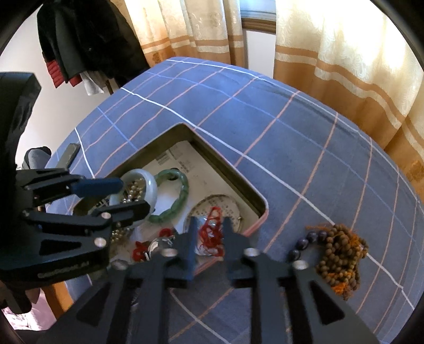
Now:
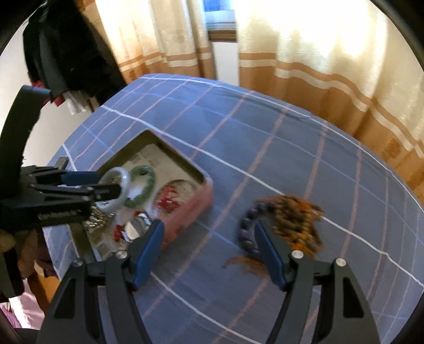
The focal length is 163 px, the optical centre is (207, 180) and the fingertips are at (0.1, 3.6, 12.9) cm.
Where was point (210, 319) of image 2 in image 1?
out of view
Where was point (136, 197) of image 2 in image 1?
[164, 212]
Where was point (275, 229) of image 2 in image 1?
[323, 264]
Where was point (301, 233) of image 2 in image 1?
[347, 271]
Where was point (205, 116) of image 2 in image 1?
[248, 113]
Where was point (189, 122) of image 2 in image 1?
[228, 119]
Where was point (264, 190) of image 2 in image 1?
[315, 215]
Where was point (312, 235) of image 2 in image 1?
[355, 272]
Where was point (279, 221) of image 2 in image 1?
[327, 256]
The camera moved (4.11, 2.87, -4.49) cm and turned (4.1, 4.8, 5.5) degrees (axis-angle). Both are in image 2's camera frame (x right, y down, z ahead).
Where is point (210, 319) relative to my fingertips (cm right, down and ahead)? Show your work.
In image 1: out of view, so can't triangulate
Depth ≈ 13.5 cm
Right of the camera ≈ 0.4 cm
Down from the camera ≈ 16.0 cm
Offset = (right, down, depth) − fingertips = (0.4, 16.0, 13.5) − (0.1, 3.6, 12.9) = (0.3, 12.4, 0.6) cm
Between the fingers? no
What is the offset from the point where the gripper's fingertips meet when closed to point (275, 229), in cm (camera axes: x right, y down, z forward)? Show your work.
In image 1: (323, 264)
Lens distortion: too large to triangulate
Depth ≈ 17.2 cm
Right of the camera ≈ 8.0 cm
Down from the camera ≈ 5.7 cm
Offset = (right, down, depth) − fingertips = (8.0, 5.7, 17.2) − (0.1, 3.6, 12.9) = (7.9, 2.1, 4.3) cm
Between the fingers? no
